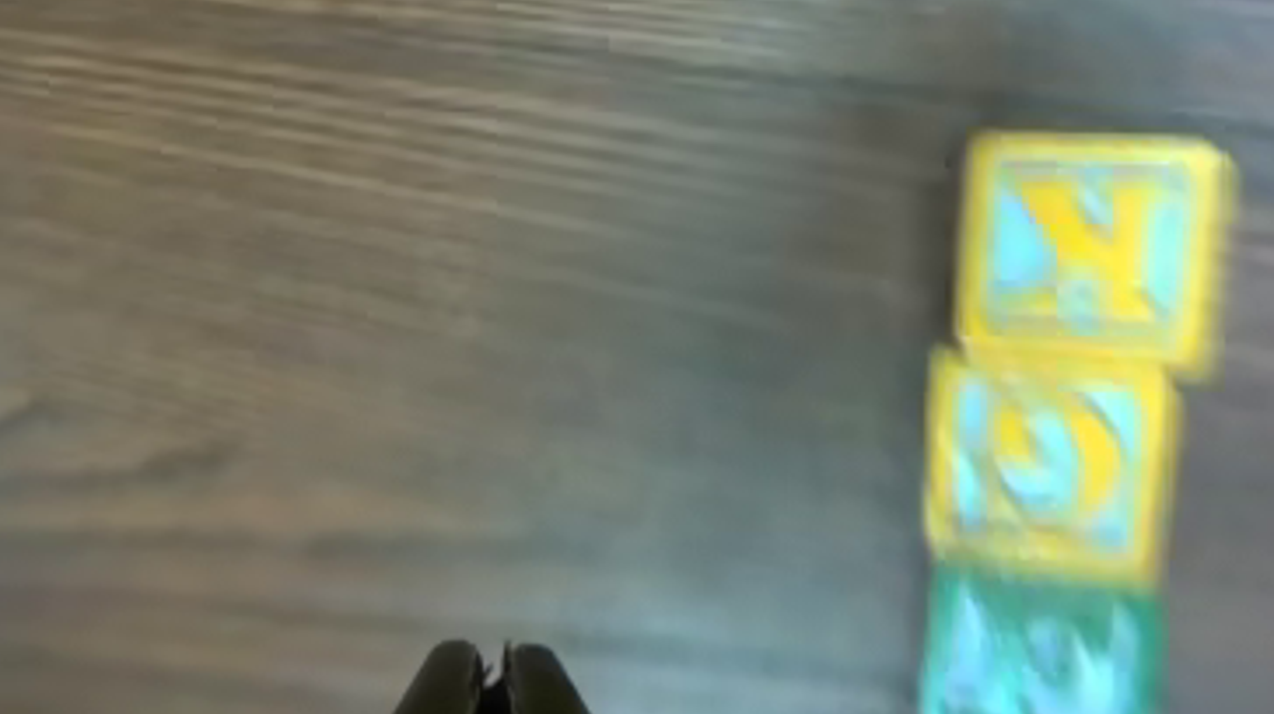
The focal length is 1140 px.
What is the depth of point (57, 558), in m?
0.267
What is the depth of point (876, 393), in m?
0.191
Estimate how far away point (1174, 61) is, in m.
0.166
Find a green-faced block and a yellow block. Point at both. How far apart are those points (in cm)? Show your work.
Green-faced block: at (1044, 649), depth ~ 15.9 cm
Yellow block: at (1051, 428), depth ~ 15.4 cm
Gap in the image plane ~ 3.2 cm
Depth gap = 15.9 - 15.4 = 0.5 cm
Straight-line distance = sqrt(gap in the image plane**2 + depth gap**2) = sqrt(3.2**2 + 0.5**2) = 3.2 cm
